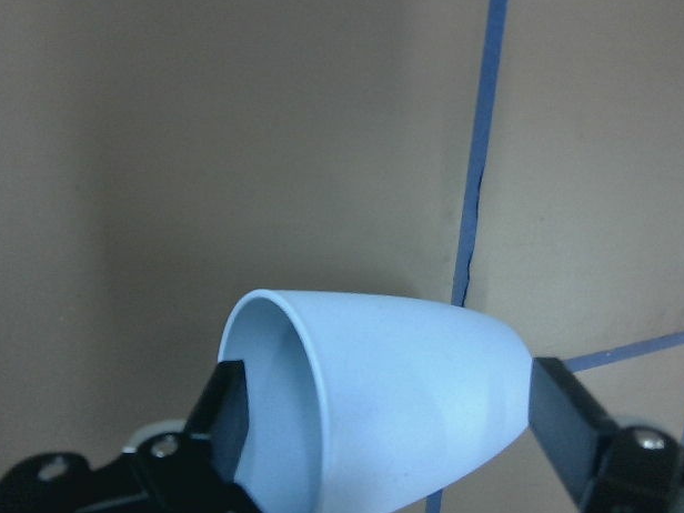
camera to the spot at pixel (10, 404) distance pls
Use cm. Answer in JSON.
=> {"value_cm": 17.1}
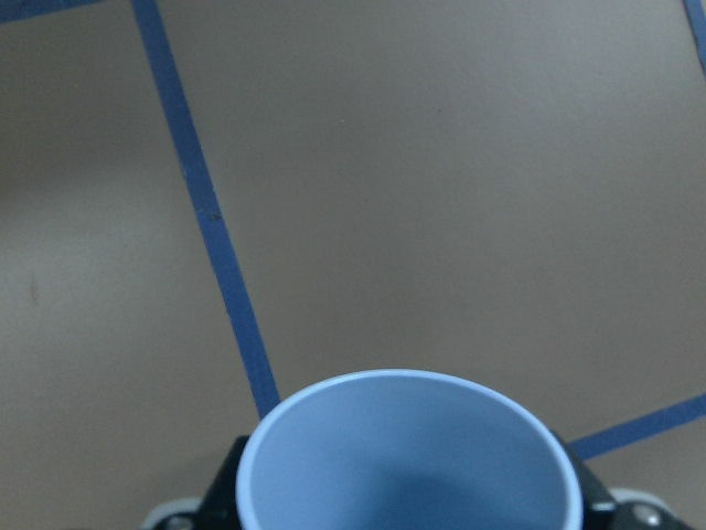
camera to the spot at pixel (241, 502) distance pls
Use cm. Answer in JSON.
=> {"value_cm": 11.6}
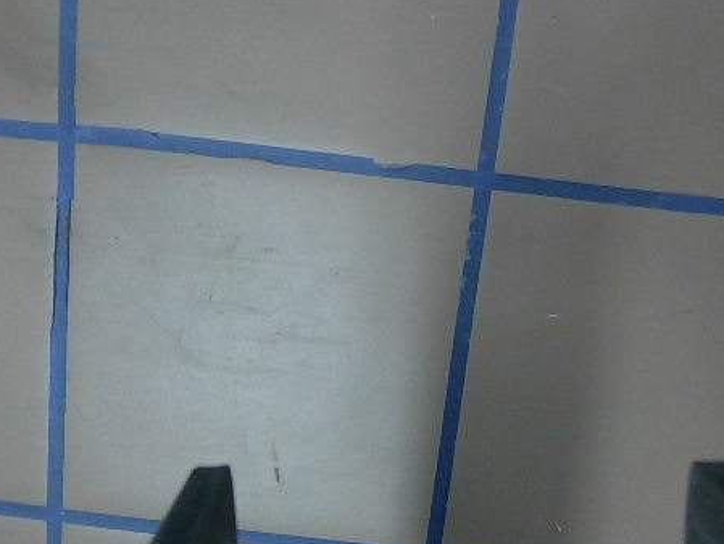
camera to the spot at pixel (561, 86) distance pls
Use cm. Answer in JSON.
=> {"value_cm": 41.6}
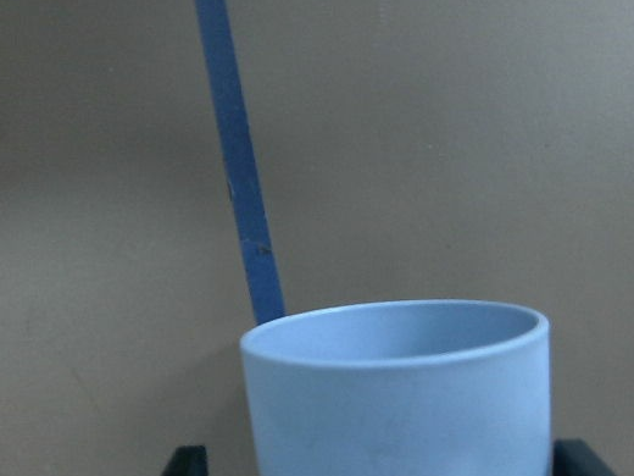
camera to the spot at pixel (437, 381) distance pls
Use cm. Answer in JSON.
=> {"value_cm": 12.6}
